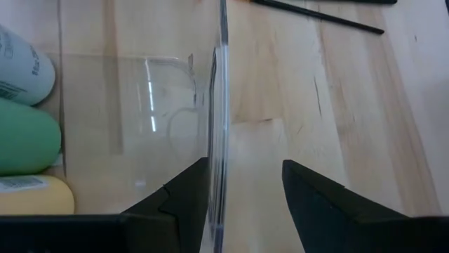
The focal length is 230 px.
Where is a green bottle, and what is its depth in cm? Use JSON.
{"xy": [36, 132], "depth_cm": 14.6}
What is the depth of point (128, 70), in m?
0.185
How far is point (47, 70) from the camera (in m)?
0.168
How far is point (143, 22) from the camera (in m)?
0.192
